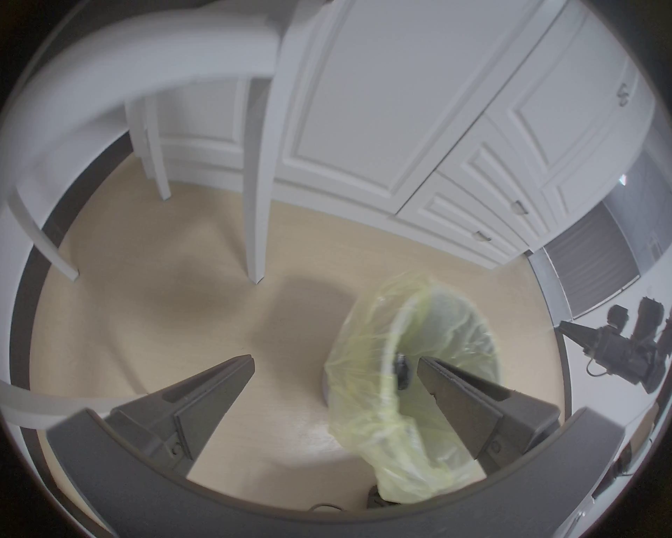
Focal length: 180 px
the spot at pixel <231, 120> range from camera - 28.0 centimetres.
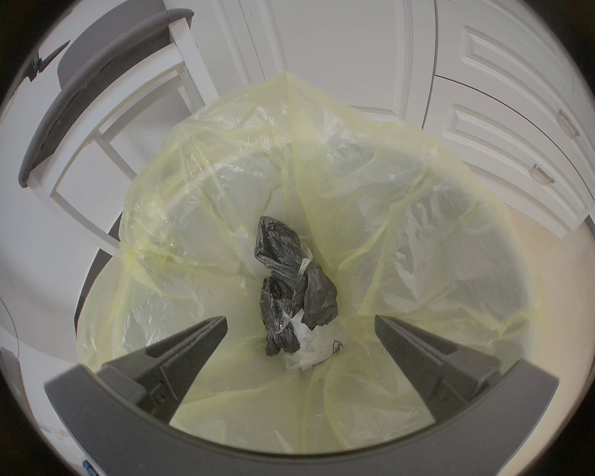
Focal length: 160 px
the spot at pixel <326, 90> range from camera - 29.9 centimetres.
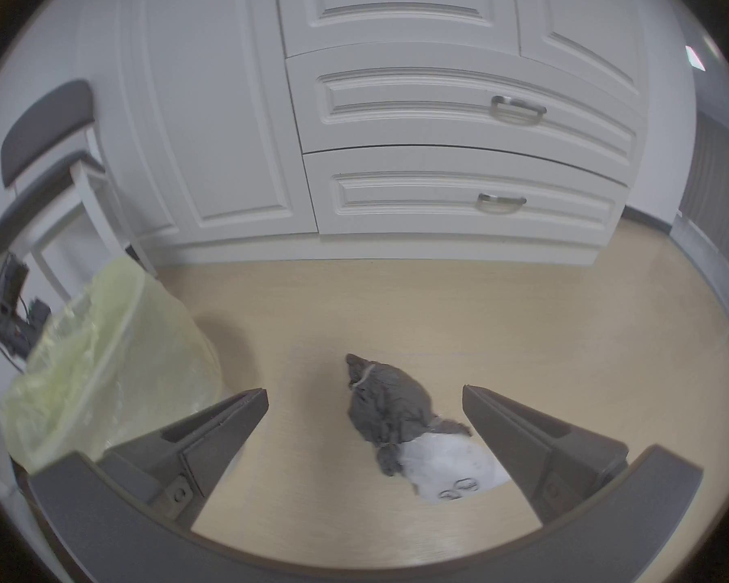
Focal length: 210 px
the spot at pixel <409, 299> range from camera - 42.1 centimetres.
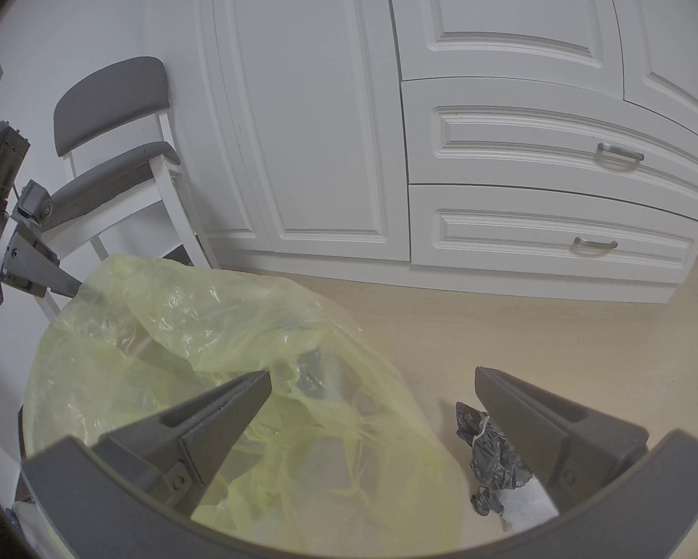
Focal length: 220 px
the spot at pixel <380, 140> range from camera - 34.7 centimetres.
